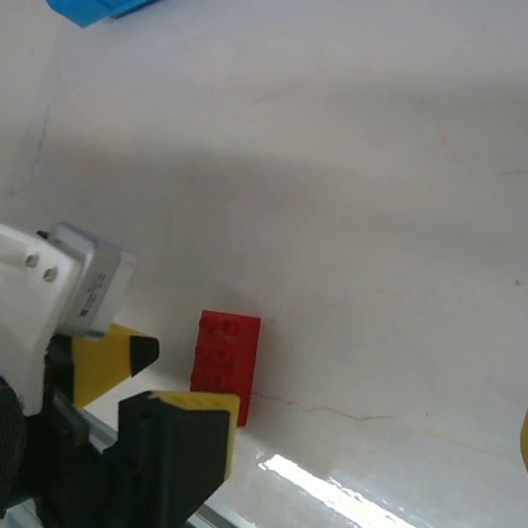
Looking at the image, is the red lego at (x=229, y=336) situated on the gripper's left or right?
Left

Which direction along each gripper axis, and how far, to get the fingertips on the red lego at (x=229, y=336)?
23 millimetres left / 117 millimetres down / 171 millimetres forward

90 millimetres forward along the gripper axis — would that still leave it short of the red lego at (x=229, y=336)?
Yes

